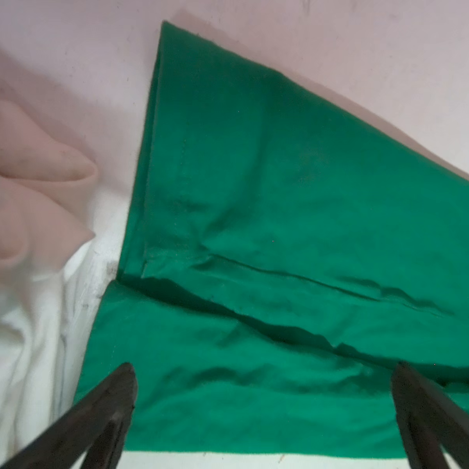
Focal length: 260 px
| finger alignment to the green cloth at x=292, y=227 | 0.020 m to the right, 0.017 m up. |
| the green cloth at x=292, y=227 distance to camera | 0.161 m. |
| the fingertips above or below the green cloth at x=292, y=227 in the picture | Below. |
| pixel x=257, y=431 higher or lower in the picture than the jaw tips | Lower. |
